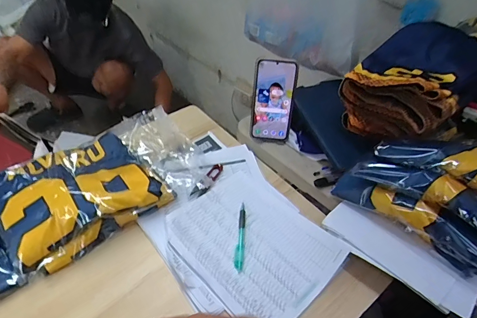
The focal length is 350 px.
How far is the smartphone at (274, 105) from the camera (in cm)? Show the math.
Opposite edges: (278, 59), (269, 140)
Real size parallel to the image plane ≈ 16.3 cm
Size in the image = √((278 − 269)² + (140 − 59)²) = 81 px
Distance = focal length × real size / size in the image = 350 × 16.3 / 81 = 70.4 cm
